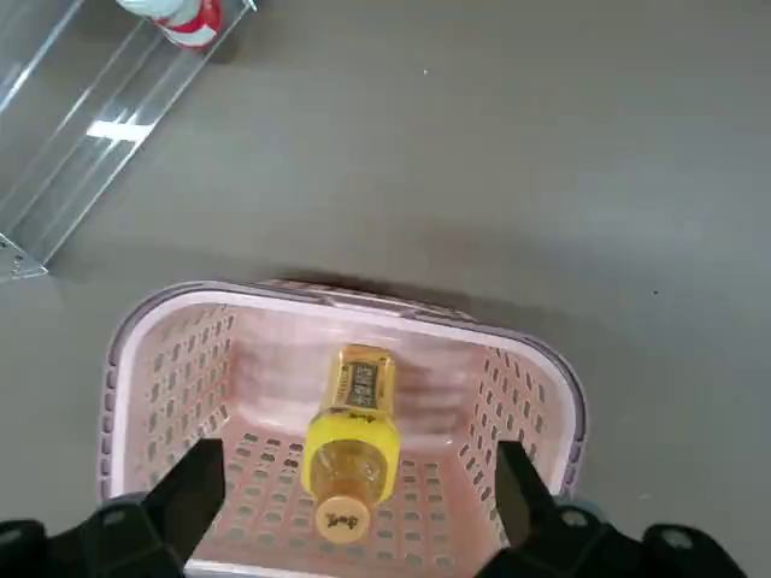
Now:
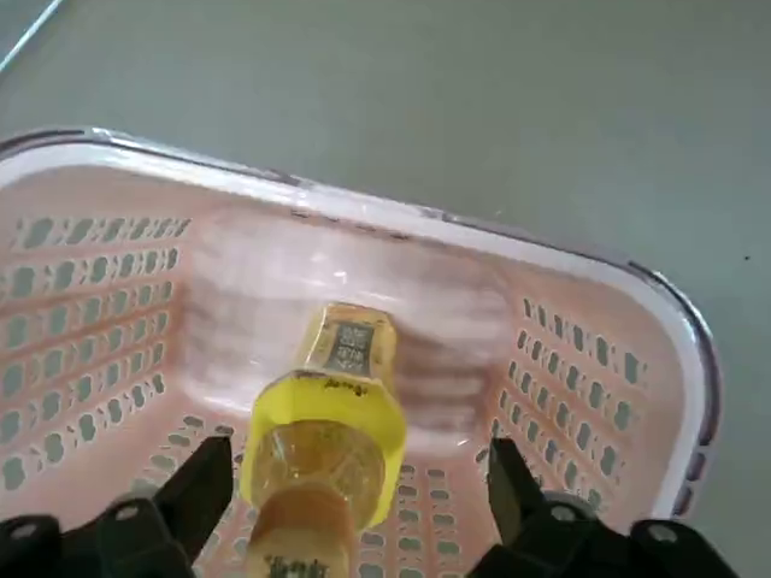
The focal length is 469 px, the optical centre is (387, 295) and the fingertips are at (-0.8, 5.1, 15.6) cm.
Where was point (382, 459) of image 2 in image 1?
[384, 461]
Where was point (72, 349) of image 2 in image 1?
[179, 397]
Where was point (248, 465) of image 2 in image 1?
[306, 468]
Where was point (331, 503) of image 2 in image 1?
[357, 489]
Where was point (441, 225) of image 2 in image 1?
[412, 323]
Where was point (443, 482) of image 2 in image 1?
[436, 472]
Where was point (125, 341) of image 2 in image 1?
[205, 385]
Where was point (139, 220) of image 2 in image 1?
[213, 307]
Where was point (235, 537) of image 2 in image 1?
[292, 516]
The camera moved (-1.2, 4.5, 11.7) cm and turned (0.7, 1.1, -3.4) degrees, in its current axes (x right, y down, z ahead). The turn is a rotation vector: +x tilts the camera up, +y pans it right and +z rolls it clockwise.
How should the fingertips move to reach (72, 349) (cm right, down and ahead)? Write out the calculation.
Match in image 1: (179, 397)
Lens distortion: small
Without the rotation = (179, 397) rotated by (-0.7, -1.1, 3.4) degrees = (162, 391)
Disparity in x = 162 - 72 = 90 px
Pixels from centre = 162 - 387 = -225 px
Depth = (focal length * move right - pixels from centre * move ahead) / disparity = (469 * (-1.2) - (-225) * 11.7) / 90 = (-562.8 - (-2632.5)) / 90 = 2069.7 / 90 = 23.0 cm
Right of the camera ≈ -15.6 cm
Down from the camera ≈ 2.7 cm
From the fingertips = (right, down, depth) - fingertips = (-15.6, 2.7, 23.0) - (-0.8, 5.1, 15.6) = (-14.8, -2.4, 7.4) cm
Would closing now pinch that exact spot? no
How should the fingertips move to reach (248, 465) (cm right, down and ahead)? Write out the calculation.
Match in image 1: (306, 468)
Lens distortion: small
Without the rotation = (306, 468) rotated by (-0.7, -1.1, 3.4) degrees = (286, 470)
Disparity in x = 286 - 248 = 38 px
Pixels from centre = 286 - 387 = -101 px
Depth = (focal length * move right - pixels from centre * move ahead) / disparity = (469 * (-1.2) - (-101) * 11.7) / 38 = (-562.8 - (-1181.7)) / 38 = 618.9 / 38 = 16.3 cm
Right of the camera = (x - centre x) * depth / focal length = (248 - 387) * 16.3 / 469 = -4.8 cm
Down from the camera = (y - centre y) * depth / focal length = (465 - 295) * 16.3 / 469 = 5.9 cm
From the fingertips = (right, down, depth) - fingertips = (-4.8, 5.9, 16.3) - (-0.8, 5.1, 15.6) = (-4.0, 0.8, 0.7) cm
Would closing now pinch that exact spot? maybe
